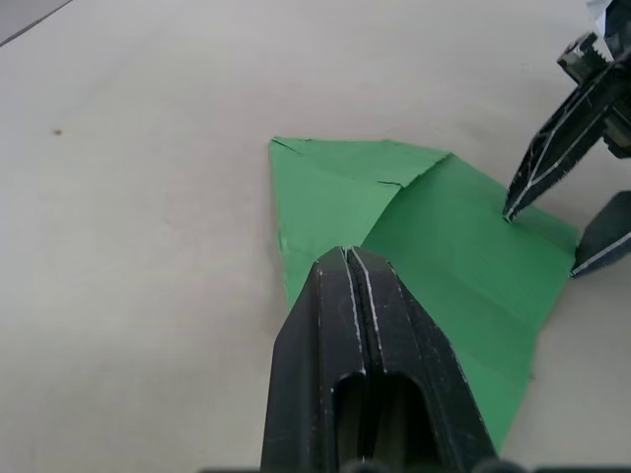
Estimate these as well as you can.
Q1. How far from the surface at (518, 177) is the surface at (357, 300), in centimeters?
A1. 13.8 centimeters or so.

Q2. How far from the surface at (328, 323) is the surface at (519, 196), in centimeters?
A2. 14.0 centimeters or so.

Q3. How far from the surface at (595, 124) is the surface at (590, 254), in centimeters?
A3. 5.4 centimeters or so.

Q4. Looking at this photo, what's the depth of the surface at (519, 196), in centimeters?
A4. About 16.8 centimeters from the camera.

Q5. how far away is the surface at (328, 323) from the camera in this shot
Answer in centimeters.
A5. Around 6.3 centimeters.

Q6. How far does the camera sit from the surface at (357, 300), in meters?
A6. Somewhere near 0.069 meters.

